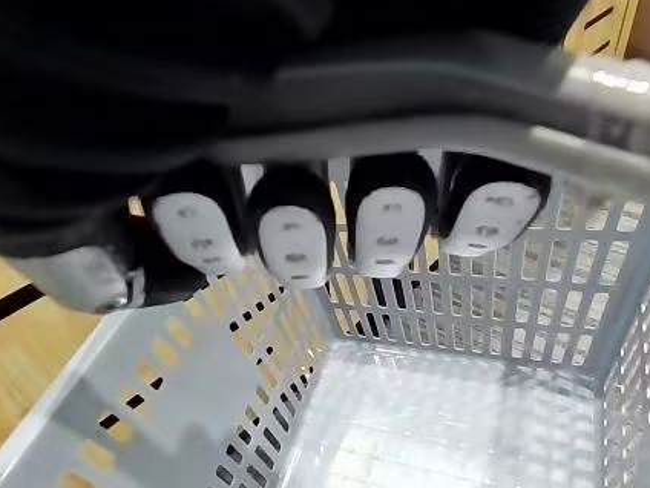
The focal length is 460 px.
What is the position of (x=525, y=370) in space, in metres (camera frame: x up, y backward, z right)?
(-0.097, -0.353, 0.152)

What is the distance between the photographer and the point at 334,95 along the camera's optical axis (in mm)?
64

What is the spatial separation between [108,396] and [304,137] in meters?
0.183

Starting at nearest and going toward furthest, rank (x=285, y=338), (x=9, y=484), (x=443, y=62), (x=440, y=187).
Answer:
(x=443, y=62), (x=440, y=187), (x=9, y=484), (x=285, y=338)

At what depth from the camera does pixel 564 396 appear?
1.085 ft

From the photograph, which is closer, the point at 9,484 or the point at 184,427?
the point at 9,484

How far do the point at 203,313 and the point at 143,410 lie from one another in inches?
2.51

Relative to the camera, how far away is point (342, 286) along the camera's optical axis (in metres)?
0.383

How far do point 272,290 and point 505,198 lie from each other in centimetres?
26.2

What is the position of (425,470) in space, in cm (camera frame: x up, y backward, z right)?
(-15.9, -31.6, 7.0)

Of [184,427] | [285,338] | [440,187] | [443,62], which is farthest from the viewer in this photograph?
[285,338]

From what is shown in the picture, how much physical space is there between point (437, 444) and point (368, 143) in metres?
0.313

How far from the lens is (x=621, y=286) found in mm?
278

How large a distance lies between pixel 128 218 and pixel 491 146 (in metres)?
0.062

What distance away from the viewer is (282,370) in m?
0.342

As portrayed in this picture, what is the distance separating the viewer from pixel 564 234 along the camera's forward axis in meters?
0.271

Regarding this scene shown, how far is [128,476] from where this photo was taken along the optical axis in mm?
210

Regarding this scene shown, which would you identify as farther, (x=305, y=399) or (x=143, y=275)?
(x=305, y=399)

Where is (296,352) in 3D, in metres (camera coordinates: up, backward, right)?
(-0.087, -0.362, -0.023)

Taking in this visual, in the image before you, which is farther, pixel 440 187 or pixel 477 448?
pixel 477 448

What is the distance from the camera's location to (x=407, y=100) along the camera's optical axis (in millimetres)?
63

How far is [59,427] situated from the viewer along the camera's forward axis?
17.8cm

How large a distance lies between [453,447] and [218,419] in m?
0.168
